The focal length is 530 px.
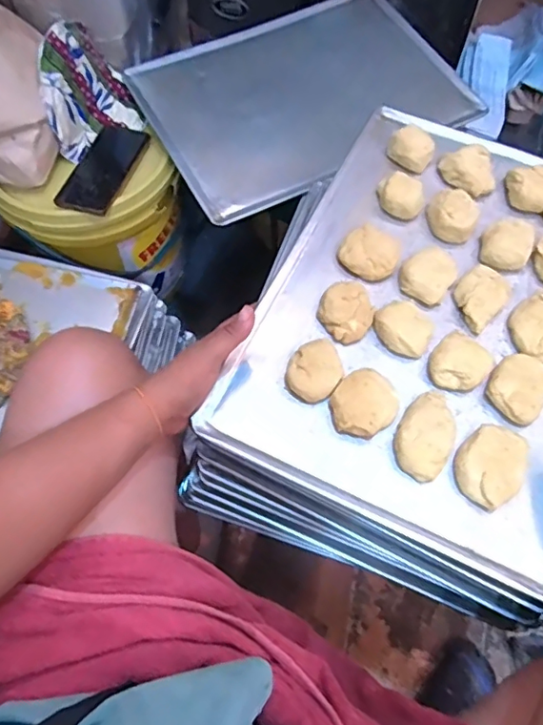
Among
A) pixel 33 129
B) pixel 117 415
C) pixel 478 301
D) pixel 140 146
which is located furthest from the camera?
pixel 140 146

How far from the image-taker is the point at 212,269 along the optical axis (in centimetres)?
110.2

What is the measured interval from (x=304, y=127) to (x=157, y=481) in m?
0.57

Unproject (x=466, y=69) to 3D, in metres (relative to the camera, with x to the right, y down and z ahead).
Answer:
(0.429, -0.645, 1.184)

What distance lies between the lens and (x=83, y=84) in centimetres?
76.8

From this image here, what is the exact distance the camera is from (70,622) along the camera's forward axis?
15.30 inches

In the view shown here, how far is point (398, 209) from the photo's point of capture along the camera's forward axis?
0.56 meters

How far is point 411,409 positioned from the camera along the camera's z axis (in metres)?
0.47

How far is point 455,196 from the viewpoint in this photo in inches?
22.04

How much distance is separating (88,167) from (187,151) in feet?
0.51

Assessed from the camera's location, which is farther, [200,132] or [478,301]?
[200,132]

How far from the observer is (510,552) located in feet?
1.40

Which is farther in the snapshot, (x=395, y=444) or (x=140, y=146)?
(x=140, y=146)

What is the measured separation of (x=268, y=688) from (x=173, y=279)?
2.464ft

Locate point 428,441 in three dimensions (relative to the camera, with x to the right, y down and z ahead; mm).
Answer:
(132, 66, 448)

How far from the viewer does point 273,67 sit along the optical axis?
2.681 feet

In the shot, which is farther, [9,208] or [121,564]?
[9,208]

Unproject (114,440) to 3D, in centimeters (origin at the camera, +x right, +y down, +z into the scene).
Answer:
(-12.2, 6.1, 41.2)

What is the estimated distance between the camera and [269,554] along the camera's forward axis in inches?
33.37

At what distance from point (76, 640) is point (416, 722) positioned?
292 millimetres

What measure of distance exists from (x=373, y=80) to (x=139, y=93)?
0.35m

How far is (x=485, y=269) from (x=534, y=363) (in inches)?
4.20

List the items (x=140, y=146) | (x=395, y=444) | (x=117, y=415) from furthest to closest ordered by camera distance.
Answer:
(x=140, y=146)
(x=395, y=444)
(x=117, y=415)
